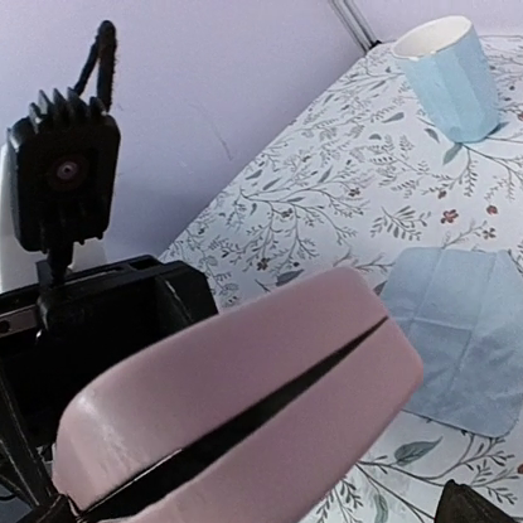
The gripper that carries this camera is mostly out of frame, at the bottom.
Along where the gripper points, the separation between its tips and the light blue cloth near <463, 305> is 19.3 cm.
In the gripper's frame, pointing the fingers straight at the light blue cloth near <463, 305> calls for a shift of 14.9 cm to the right and 3.7 cm down.
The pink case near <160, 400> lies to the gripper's left.
